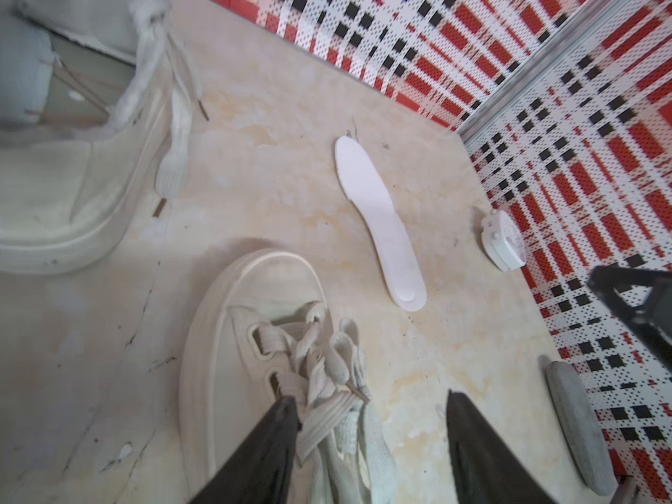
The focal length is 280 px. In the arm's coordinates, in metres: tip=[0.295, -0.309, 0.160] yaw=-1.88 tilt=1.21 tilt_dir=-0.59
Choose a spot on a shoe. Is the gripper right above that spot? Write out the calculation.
Shoe: at (246, 305)
Spot straight below the gripper: (241, 443)
Gap right in the picture ~ -0.029 m
Gap up in the picture ~ 0.067 m
Picture right, in the arm's axes = (cos(yaw), sin(yaw)) = (cos(-1.88), sin(-1.88)) = (-0.304, -0.953)
Picture up, in the arm's axes = (-sin(yaw), cos(yaw)) = (0.953, -0.304)
Move = gap right * picture right + gap up * picture up = -0.029 * (-0.304, -0.953) + 0.067 * (0.953, -0.304) = (0.073, 0.007) m
Goal = tip + move = (0.295, -0.309) + (0.073, 0.007) = (0.368, -0.302) m
Distance to move = sqrt(0.073**2 + 0.007**2) = 0.073 m
Lined up (within 0.02 m)? 0.073 >= 0.02, so no
